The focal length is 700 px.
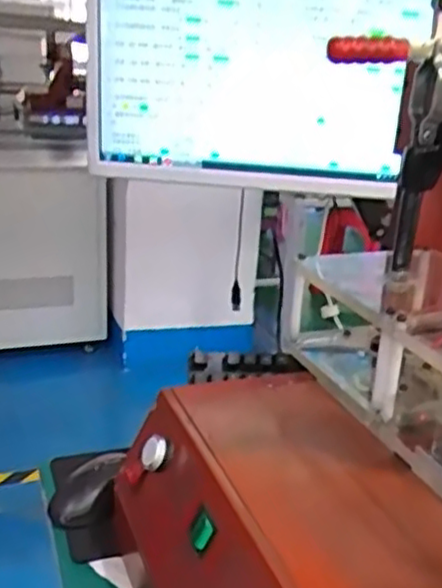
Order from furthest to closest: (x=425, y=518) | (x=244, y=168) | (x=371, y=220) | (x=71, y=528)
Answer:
(x=371, y=220) > (x=244, y=168) > (x=71, y=528) > (x=425, y=518)

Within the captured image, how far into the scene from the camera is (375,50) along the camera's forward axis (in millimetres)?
469

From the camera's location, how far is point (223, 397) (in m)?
0.63

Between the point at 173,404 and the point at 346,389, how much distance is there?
0.15m

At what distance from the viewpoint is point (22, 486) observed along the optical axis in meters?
2.05

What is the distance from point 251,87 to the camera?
78.2cm

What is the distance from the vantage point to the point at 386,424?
50.3cm

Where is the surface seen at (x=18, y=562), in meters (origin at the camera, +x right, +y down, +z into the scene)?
(-0.514, 0.684, 1.765)

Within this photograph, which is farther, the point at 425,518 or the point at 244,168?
the point at 244,168

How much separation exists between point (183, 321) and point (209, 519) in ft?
7.34

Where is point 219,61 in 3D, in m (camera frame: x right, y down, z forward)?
(-0.001, -0.250, 0.759)

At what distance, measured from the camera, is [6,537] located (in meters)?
1.87

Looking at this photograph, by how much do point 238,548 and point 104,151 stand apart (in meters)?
0.51

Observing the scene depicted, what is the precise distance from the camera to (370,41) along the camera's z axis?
465 millimetres

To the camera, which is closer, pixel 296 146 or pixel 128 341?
pixel 296 146

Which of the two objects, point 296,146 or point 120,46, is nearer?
point 120,46

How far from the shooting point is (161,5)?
27.99 inches

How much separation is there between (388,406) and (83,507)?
34.6 centimetres

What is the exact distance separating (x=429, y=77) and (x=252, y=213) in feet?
5.43

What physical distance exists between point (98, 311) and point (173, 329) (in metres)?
0.31

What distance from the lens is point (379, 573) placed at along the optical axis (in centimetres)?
40.8

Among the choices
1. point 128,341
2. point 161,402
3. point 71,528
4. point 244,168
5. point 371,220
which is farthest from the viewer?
point 128,341

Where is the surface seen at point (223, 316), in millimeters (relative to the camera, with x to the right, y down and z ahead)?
(10, 90, 2690)
